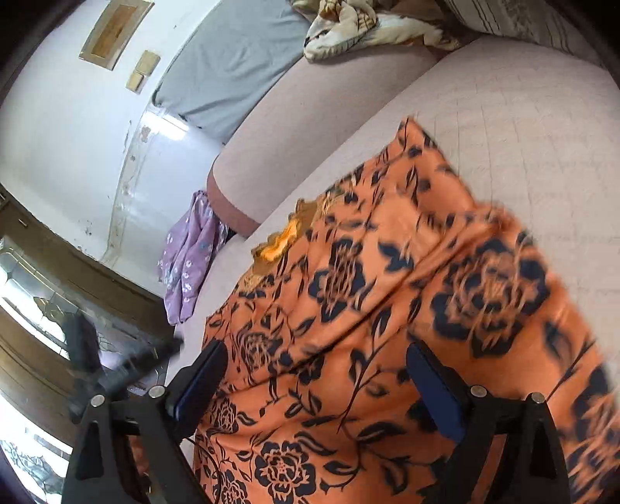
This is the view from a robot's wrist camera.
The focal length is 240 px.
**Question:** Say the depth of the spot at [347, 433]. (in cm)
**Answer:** 13.2 centimeters

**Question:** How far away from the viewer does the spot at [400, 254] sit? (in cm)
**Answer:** 17.7 centimeters

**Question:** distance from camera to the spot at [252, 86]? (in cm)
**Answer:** 49.1 centimeters

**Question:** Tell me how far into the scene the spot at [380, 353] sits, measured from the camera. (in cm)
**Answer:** 15.7 centimeters

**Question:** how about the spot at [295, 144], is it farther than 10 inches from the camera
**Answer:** yes

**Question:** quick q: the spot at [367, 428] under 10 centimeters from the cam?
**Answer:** no

